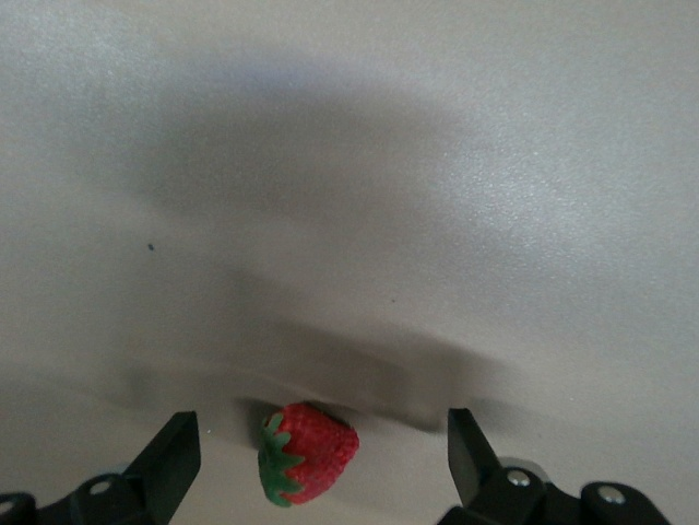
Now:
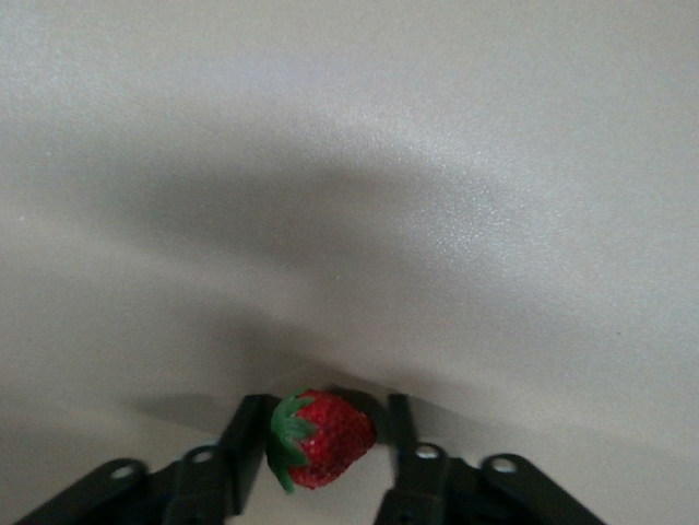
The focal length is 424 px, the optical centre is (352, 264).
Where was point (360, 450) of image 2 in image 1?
moved
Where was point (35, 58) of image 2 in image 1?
[587, 323]
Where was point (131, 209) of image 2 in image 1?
[649, 447]
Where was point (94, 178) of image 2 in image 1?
[619, 421]
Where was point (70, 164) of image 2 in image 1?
[599, 409]
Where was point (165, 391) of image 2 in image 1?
out of view
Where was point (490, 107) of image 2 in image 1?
out of view
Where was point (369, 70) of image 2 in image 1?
out of view
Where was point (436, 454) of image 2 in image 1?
on the gripper
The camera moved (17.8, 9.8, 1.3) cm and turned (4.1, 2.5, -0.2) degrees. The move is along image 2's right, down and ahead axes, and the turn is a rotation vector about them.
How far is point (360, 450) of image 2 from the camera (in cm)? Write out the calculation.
Same point in image 1: it moved, so can't triangulate
Depth ~ 13.8 cm
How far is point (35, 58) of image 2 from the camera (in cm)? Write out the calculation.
Same point in image 1: (587, 323)
Lens distortion: small
Without the rotation = (587, 323) rotated by (-4.1, -2.5, 0.2) degrees = (566, 353)
Disparity in x = 566 - 35 = 531 px
Pixels from centre = 566 - 352 = 214 px
Depth = (focal length * move right - pixels from centre * move ahead) / disparity = (424 * 17.8 - 214 * 1.3) / 531 = (7547.2 - 278.2) / 531 = 7269 / 531 = 13.7 cm
